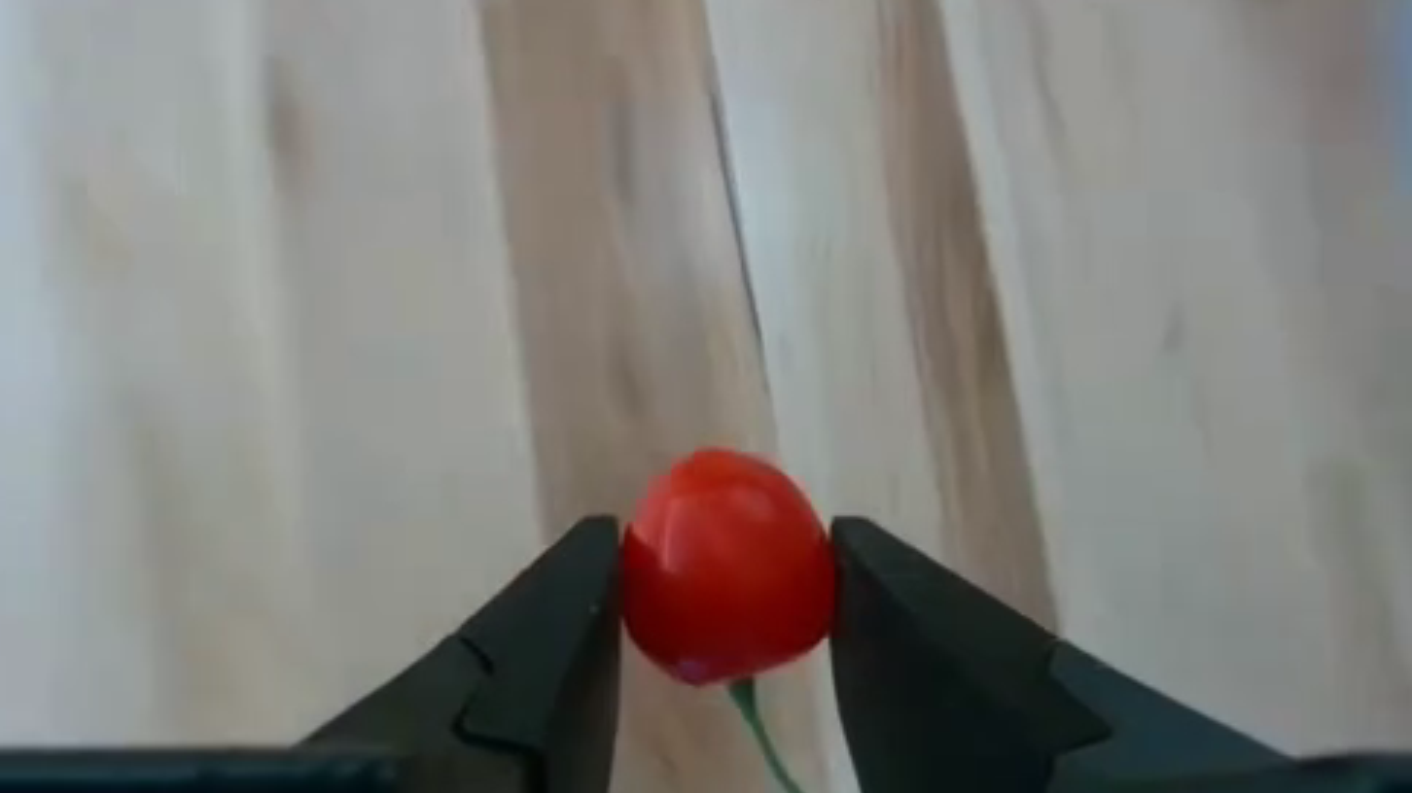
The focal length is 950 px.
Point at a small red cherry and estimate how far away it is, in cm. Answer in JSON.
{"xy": [727, 564], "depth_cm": 9.6}
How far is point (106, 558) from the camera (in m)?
0.163
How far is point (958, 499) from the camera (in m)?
0.161
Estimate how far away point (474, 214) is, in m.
0.170
